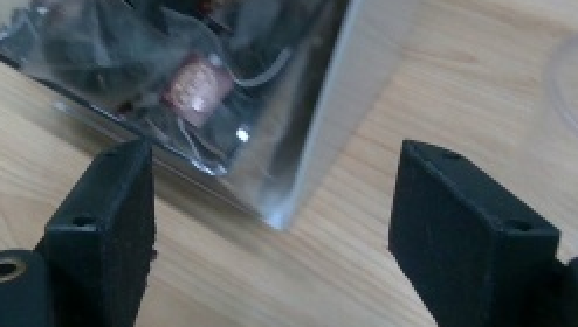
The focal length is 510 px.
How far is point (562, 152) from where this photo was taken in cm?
15.7

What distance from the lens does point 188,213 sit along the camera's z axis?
21.9 centimetres

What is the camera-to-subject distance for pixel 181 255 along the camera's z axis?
0.205 metres

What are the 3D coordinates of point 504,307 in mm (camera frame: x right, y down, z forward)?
(30, 21, 77)

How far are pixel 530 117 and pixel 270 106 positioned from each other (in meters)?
0.180

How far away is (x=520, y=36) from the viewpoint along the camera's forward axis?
1.099ft

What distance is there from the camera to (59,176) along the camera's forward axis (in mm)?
223

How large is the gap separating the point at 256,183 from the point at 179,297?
0.054 metres

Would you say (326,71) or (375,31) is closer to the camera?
(326,71)

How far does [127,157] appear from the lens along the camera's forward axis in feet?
0.297

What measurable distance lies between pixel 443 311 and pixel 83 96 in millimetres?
136

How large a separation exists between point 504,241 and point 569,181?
0.100 metres

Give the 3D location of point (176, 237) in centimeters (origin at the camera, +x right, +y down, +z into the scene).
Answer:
(-4.8, 3.1, 21.1)

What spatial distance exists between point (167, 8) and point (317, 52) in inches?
2.09

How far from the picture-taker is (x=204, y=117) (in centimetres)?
15.3

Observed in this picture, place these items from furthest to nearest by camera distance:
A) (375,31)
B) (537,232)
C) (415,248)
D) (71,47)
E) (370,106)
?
1. (370,106)
2. (375,31)
3. (71,47)
4. (415,248)
5. (537,232)

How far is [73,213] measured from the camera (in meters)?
0.070

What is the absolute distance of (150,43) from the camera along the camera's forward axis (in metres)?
0.166

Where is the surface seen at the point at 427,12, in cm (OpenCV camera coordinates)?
(8.8, -9.8, 34.3)

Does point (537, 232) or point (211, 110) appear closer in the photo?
point (537, 232)

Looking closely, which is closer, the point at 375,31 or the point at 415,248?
the point at 415,248

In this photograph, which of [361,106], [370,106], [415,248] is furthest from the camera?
[370,106]

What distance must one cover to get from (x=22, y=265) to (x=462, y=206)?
6.5 cm
